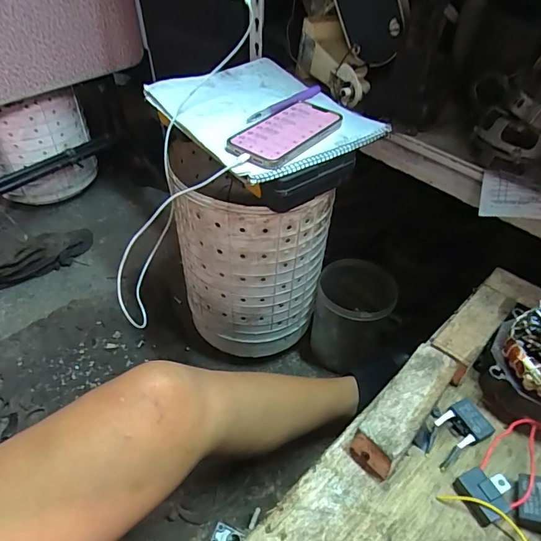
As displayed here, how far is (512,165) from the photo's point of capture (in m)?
0.54

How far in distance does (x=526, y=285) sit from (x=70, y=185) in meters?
1.08

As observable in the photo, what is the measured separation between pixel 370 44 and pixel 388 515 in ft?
1.97

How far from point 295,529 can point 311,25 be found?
0.69 meters

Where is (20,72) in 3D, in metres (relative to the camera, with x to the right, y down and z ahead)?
(-0.486, -0.385, 0.817)

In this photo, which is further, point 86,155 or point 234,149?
point 86,155

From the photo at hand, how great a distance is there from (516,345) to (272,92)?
483 mm

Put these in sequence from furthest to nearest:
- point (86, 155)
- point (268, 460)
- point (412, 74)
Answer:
point (86, 155) > point (268, 460) > point (412, 74)

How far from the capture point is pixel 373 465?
1.170ft

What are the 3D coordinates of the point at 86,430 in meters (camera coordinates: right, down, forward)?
(-0.165, 0.143, 0.378)

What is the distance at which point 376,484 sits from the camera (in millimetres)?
353

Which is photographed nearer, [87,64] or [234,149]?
[234,149]

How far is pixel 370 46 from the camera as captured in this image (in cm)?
62.0

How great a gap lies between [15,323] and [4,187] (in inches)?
12.67

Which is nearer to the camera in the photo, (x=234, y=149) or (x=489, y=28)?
(x=234, y=149)

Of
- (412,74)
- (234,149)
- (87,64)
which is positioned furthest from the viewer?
(87,64)

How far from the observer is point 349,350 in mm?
787

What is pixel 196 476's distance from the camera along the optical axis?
661 millimetres

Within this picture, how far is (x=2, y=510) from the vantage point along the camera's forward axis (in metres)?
0.34

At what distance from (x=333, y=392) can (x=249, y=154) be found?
1.206ft

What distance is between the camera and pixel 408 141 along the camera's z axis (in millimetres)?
592

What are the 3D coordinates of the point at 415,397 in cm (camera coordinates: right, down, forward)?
(12.8, 11.2, 37.3)

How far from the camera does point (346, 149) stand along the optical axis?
0.53 meters
